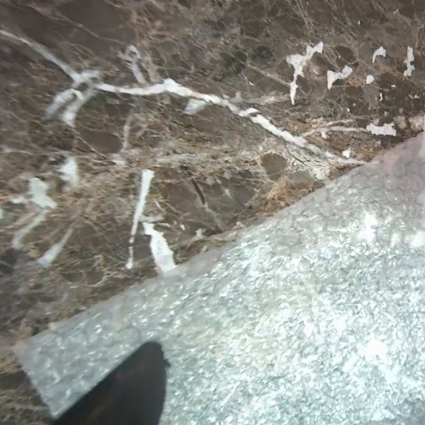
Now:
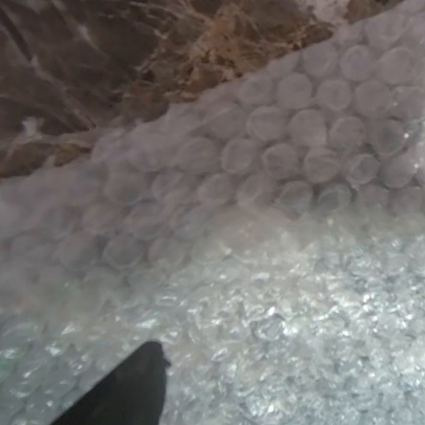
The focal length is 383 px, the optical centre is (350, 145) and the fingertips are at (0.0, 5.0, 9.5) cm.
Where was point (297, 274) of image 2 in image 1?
[311, 295]
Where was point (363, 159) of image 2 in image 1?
[340, 236]
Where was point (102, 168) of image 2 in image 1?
[226, 249]
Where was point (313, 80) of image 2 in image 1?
[318, 203]
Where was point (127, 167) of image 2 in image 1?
[237, 247]
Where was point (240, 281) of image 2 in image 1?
[282, 301]
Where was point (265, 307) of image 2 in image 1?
[295, 317]
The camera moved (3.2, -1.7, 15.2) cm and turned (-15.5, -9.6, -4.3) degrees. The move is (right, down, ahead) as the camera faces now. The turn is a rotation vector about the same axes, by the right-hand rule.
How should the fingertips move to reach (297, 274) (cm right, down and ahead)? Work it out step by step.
Match in image 1: (311, 295)
Lens distortion: small, but non-square pixels can throw off triangulation
Estimated depth ≈ 12.9 cm
Right of the camera ≈ -1.8 cm
Down from the camera ≈ 4.1 cm
Offset = (right, down, depth) - fingertips = (-1.8, 4.1, 12.9) - (0.0, 5.0, 9.5) = (-1.8, -0.9, 3.4) cm
Between the fingers? no
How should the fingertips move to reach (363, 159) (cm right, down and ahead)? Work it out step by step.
Match in image 1: (340, 236)
Lens distortion: small, but non-square pixels can throw off triangulation
Estimated depth ≈ 12.0 cm
Right of the camera = (x - centre x) · depth / focal length = (363 - 350) · 12.0 / 383 = 0.4 cm
Down from the camera = (y - centre y) · depth / focal length = (159 - 145) · 12.0 / 383 = 0.4 cm
Offset = (right, down, depth) - fingertips = (0.4, 0.4, 12.0) - (0.0, 5.0, 9.5) = (0.4, -4.6, 2.5) cm
Between the fingers? no
